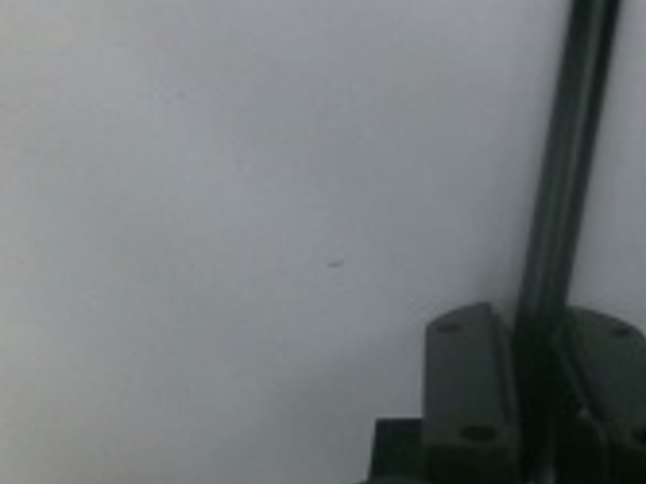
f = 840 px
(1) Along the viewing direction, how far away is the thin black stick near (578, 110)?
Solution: Roughly 9.8 centimeters from the viewpoint.
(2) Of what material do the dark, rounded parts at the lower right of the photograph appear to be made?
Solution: They appear to be made of dark, matte plastic.
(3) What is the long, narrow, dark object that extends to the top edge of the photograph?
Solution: It appears to be a slender rod or stick.
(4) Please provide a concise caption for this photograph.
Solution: Gripper holding a dark rod against a pale background
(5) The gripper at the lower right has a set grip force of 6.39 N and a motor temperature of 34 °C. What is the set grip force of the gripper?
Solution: 6.39 N
